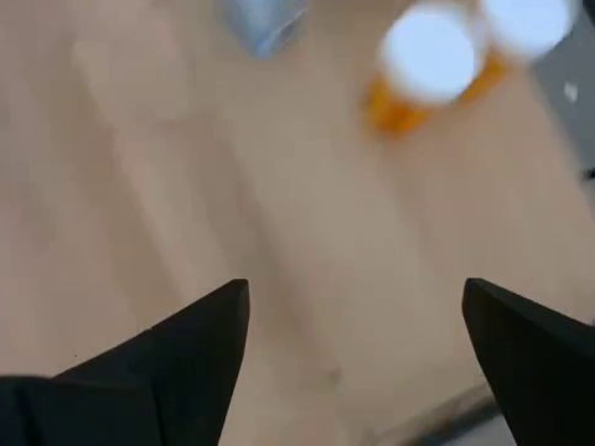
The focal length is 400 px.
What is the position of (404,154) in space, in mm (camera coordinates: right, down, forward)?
(64, -41, 234)

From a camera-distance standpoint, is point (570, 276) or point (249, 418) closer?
point (570, 276)

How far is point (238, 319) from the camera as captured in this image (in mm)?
95

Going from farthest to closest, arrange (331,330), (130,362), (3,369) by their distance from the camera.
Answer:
1. (3,369)
2. (331,330)
3. (130,362)

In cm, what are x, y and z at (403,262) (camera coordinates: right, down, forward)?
(6.1, 2.2, 22.8)

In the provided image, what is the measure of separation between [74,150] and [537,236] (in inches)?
14.95

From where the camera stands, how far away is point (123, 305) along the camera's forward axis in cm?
36.2

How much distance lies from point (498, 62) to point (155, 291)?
0.317 meters

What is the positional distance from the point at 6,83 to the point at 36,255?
16.0cm

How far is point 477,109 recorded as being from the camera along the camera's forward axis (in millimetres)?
240

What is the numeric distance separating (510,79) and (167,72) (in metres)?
0.295

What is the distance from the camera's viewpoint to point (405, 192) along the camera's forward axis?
0.762 feet

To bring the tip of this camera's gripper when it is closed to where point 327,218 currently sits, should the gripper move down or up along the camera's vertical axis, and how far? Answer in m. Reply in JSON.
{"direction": "up", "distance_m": 0.022}

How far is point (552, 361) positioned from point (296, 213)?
6.66 inches

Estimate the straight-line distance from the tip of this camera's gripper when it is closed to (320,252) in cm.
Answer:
11.9

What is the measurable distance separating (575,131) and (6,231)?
142.3 cm

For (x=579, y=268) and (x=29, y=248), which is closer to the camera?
(x=579, y=268)

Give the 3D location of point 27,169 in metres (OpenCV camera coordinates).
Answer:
(-0.241, -0.048, 0.369)

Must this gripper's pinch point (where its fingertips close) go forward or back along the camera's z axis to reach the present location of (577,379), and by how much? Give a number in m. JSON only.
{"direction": "back", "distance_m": 0.045}

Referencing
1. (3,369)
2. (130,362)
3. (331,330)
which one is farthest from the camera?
(3,369)

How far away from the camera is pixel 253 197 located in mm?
376

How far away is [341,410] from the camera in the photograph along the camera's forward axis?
0.361 meters

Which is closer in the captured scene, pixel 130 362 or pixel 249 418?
pixel 130 362

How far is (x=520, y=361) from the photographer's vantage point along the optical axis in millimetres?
78

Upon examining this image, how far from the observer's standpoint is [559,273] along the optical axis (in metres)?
0.230

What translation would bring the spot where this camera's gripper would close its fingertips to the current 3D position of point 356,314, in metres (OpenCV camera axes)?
(0.017, 0.032, 0.115)

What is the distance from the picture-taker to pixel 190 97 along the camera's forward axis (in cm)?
38.2
